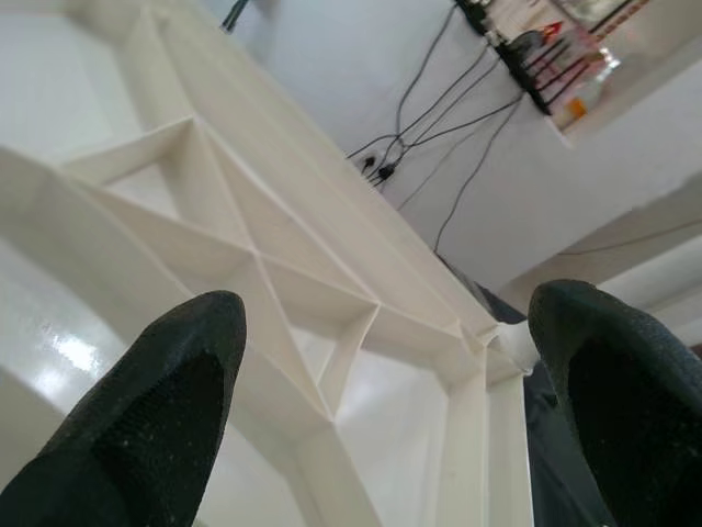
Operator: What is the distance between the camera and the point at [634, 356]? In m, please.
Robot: About 0.066 meters
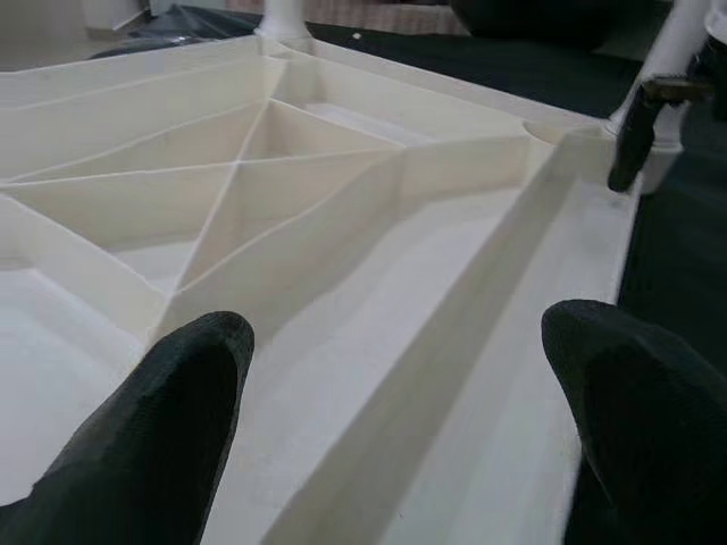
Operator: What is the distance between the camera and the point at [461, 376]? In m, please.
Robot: About 0.189 meters
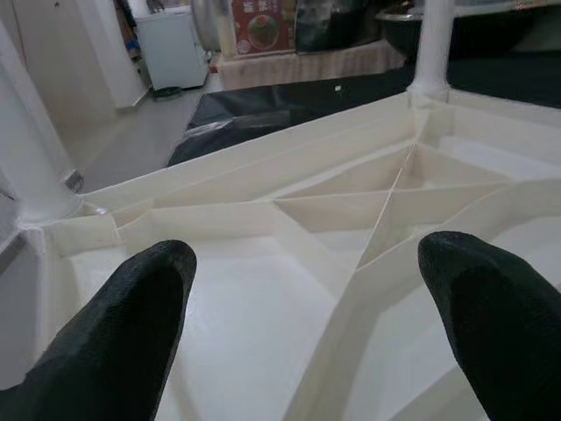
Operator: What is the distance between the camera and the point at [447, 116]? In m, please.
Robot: About 0.401 meters
